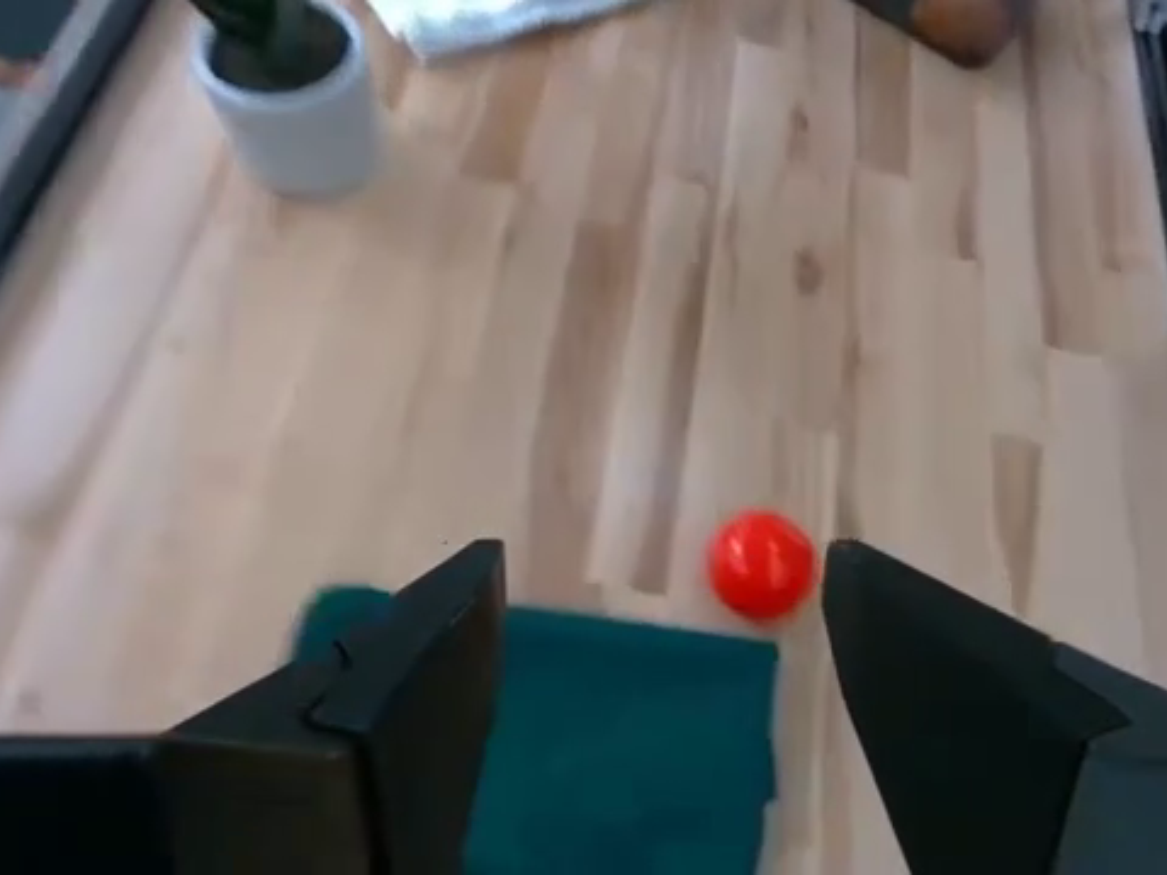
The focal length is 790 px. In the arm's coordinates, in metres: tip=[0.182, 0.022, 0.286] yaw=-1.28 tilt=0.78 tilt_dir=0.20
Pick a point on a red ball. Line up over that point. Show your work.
Red ball: pixel (762, 548)
Going straight down, the gripper lands at: (580, 738)
Gap right in the image ≈ 0.091 m
Gap up in the image ≈ 0.090 m
Image right, in the arm's axes = (cos(yaw), sin(yaw)) = (cos(-1.28), sin(-1.28)) = (0.287, -0.958)
Image up, in the arm's axes = (-sin(yaw), cos(yaw)) = (0.958, 0.287)
Move = gap right × image right + gap up × image up = 0.091 × (0.287, -0.958) + 0.090 × (0.958, 0.287) = (0.112, -0.061) m
New position = tip + move = (0.182, 0.022) + (0.112, -0.061) = (0.294, -0.039) m
Length of the move = √(0.112² + (-0.061)²) = 0.128 m
Lined up before the move (within 0.02 m)? 0.128 ≥ 0.02, so no
